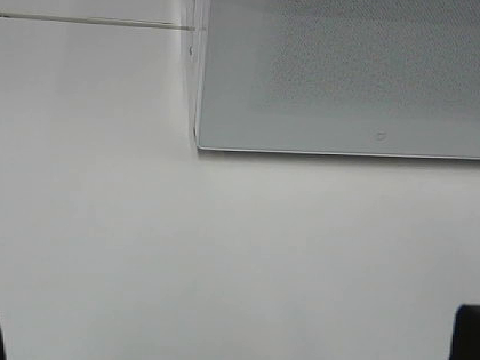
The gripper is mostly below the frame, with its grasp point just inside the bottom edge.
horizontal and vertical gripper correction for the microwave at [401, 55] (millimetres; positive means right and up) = [140, 22]
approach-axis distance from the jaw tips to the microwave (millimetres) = 358
